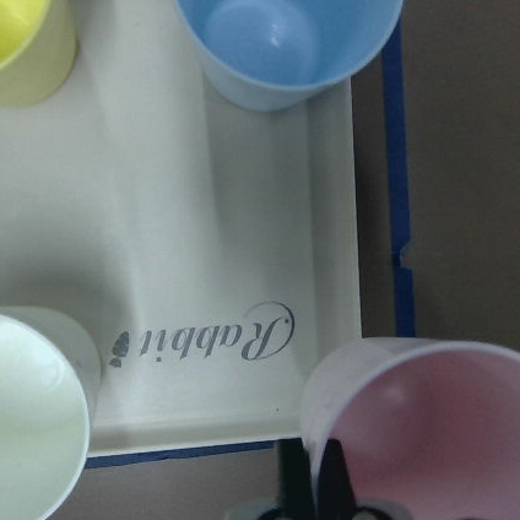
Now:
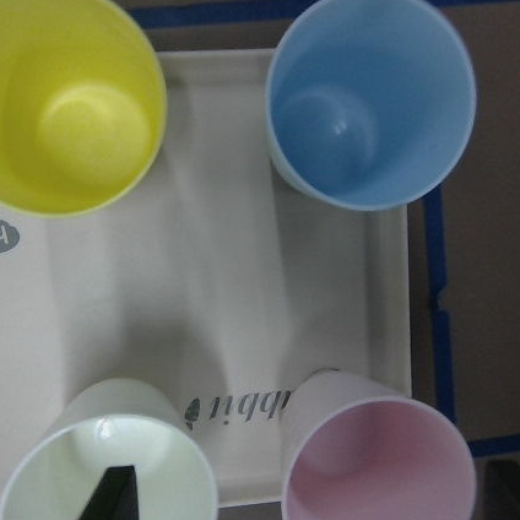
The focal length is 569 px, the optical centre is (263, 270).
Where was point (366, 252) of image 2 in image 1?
[309, 174]
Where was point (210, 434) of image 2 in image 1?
[139, 372]
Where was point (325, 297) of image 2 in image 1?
[265, 223]
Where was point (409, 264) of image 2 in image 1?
[356, 189]
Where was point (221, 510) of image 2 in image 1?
[152, 456]
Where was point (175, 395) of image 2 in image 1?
[97, 327]
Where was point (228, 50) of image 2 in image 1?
out of view
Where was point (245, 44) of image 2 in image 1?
out of view
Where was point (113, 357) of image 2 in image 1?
[31, 285]
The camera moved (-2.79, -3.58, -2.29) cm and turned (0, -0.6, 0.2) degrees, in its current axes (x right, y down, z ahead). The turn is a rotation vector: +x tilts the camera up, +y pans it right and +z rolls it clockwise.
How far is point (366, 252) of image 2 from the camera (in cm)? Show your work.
Same point in image 1: (309, 174)
Lens distortion: small
With the camera's turn undone = (309, 174) rotated by (0, 0.6, -0.2) degrees = (315, 174)
Shift in y = 174 - 252 = -78 px
Pixels from centre = 174 - 270 = -96 px
Depth = (focal length * move down - pixels from centre * move ahead) / shift = (569 * (-3.58) - (-96) * (-2.29)) / (-78) = (-2037.02 - 219.84) / (-78) = -2256.86 / (-78) = 28.9 cm
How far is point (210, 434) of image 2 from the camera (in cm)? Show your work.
Same point in image 1: (139, 372)
Lens distortion: small
With the camera's turn undone = (139, 372) rotated by (0, 0.6, -0.2) degrees = (146, 372)
Shift in x = 146 - 210 = -64 px
Pixels from centre = 146 - 263 = -117 px
Depth = (focal length * move right - pixels from centre * move ahead) / shift = (569 * (-2.79) - (-117) * (-2.29)) / (-64) = (-1587.51 - 267.93) / (-64) = -1855.44 / (-64) = 29.0 cm
